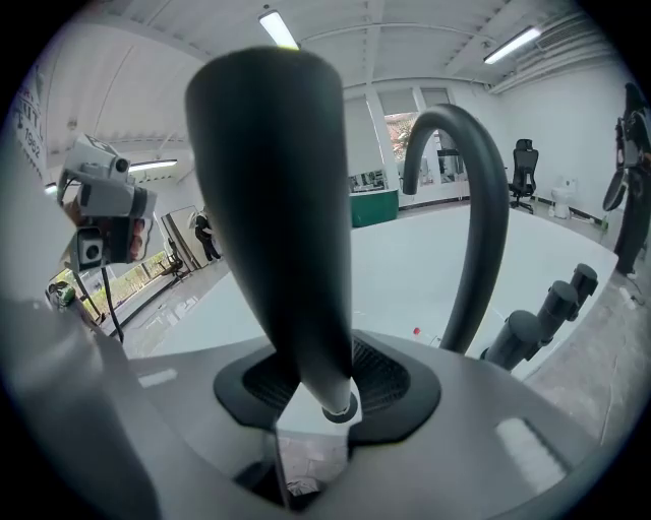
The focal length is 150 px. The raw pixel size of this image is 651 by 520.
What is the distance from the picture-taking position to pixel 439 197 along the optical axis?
2.702m

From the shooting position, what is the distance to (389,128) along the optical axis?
2394 mm

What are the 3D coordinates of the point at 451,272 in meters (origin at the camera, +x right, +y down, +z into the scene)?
(0.650, 0.094, 0.701)

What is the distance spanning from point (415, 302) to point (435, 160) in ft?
10.546

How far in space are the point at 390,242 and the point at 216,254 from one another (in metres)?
4.445

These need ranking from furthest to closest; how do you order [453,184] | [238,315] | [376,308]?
[453,184], [376,308], [238,315]

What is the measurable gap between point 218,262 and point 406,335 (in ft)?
14.288

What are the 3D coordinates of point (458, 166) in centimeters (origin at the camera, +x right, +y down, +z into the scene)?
(282.6, -199.2, 251.3)

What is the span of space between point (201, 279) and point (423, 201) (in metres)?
5.160

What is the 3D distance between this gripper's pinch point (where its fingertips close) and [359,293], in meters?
0.683

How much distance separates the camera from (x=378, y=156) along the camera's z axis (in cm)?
274.7

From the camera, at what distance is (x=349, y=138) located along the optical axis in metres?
2.658

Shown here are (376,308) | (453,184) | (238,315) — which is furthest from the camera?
(453,184)

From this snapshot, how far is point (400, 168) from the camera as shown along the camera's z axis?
2741 millimetres

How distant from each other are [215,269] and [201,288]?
73.8 cm

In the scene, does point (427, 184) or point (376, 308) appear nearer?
point (376, 308)

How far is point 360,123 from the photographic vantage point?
246.5 cm

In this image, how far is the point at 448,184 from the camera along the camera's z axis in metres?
2.560

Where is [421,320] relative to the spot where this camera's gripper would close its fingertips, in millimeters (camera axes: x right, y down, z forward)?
(447, 264, 541)

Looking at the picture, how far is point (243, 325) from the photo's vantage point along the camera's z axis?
22.51 inches

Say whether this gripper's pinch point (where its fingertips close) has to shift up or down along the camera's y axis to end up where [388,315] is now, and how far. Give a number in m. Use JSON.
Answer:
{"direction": "down", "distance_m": 0.247}

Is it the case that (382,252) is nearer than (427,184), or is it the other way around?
(382,252)

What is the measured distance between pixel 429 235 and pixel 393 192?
199.3 centimetres

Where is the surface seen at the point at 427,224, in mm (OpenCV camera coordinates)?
(480, -152, 680)

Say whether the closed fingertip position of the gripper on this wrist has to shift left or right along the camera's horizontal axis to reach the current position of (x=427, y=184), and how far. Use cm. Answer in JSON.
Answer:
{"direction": "right", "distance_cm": 198.0}

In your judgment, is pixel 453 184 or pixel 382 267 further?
pixel 453 184

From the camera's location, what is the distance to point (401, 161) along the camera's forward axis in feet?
8.802
